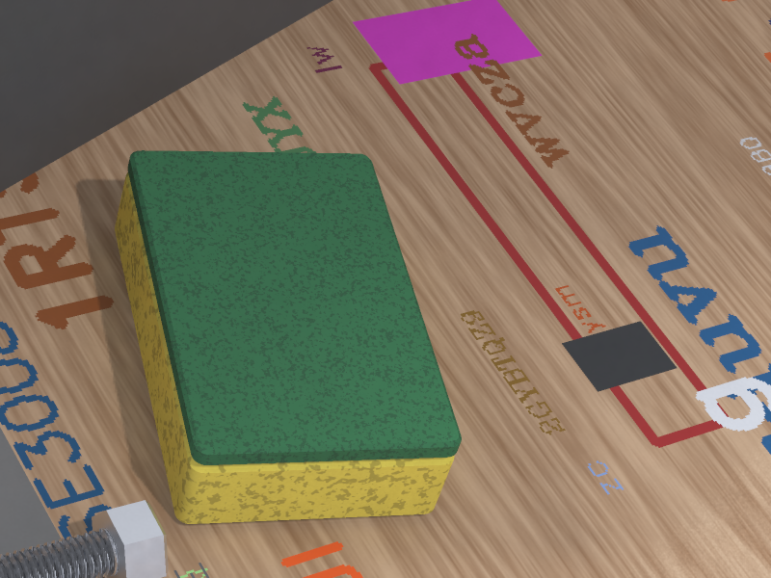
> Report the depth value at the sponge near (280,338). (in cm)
56.1 cm.
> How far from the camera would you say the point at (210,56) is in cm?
66.7 cm.
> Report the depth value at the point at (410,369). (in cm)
56.4 cm.
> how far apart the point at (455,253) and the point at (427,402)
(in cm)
9.4 cm.
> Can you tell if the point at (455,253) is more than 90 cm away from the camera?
No.
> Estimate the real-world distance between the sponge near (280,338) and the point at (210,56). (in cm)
13.7 cm.
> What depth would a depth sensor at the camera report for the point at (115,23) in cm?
61.0 cm.
